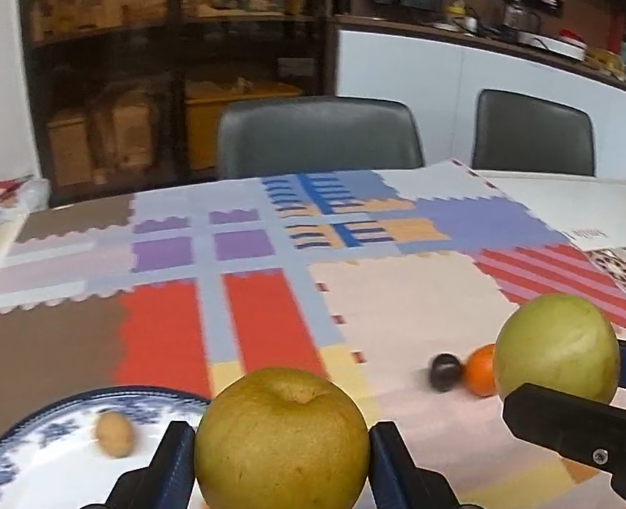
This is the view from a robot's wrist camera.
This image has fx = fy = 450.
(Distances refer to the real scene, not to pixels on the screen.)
Prompt: How much is the distance from the spot at pixel x=394, y=92 to the spot at pixel x=271, y=30?
Response: ~41.0 cm

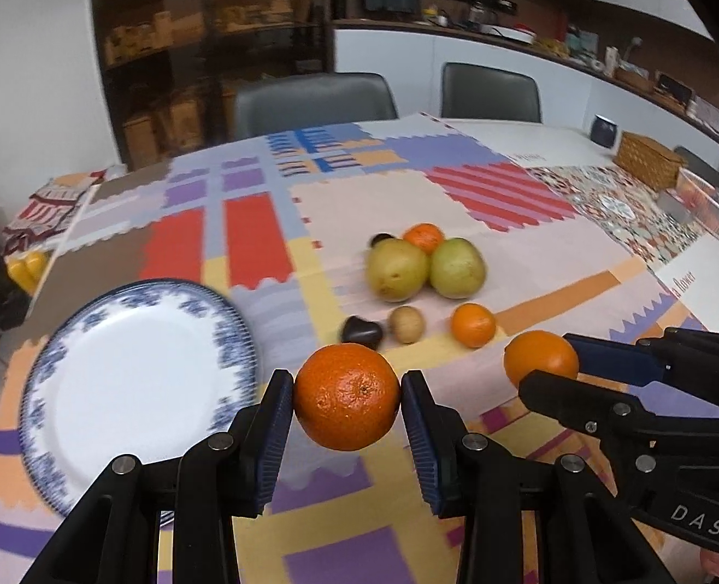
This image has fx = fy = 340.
Prompt: How much is the distance from the spot at pixel x=340, y=463 to the spot at pixel x=418, y=363?
Response: ~8.9 cm

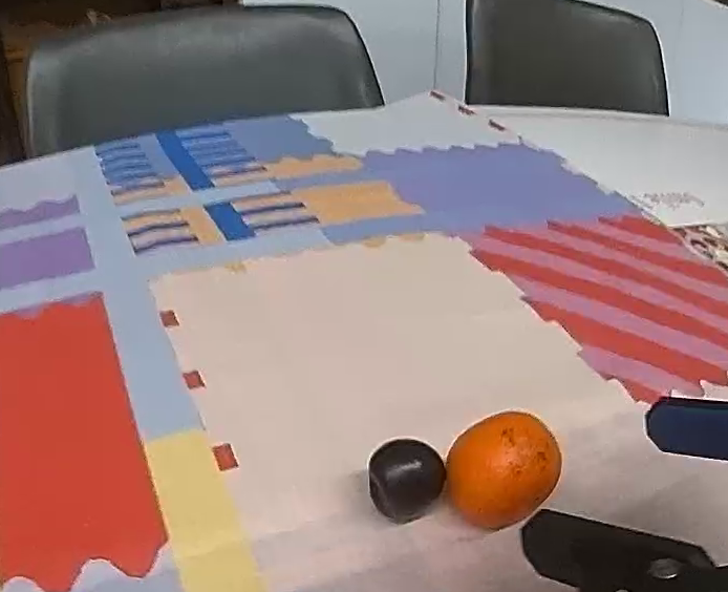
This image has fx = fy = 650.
Prompt: How much is the distance from the spot at pixel x=210, y=76 to the spot at pixel x=324, y=176?
Response: ~22.0 cm

